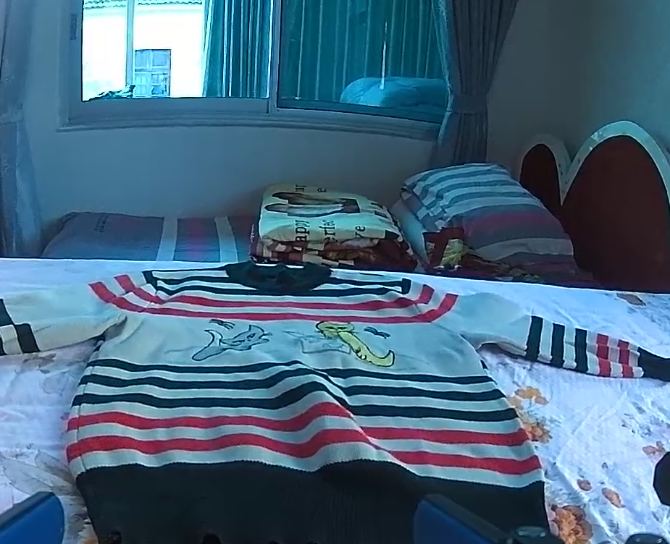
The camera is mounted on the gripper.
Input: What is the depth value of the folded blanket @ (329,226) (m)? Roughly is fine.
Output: 1.7 m
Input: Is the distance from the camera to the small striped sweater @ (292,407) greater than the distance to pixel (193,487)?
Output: yes
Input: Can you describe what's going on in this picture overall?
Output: A cream sweater with black and red stripes is laid out flat on a white floral sheet in a bedroom. Behind it are folded bedding, striped pillows or cushions and a dark red headboard with a pale edge, beneath a sliding window with curtains. Blue parts of what looks like a gripper poke in at the bottom edge.
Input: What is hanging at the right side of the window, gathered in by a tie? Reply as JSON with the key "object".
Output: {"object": "curtain"}
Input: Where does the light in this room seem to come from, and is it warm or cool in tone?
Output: Daylight from the window, with a cool bluish tone
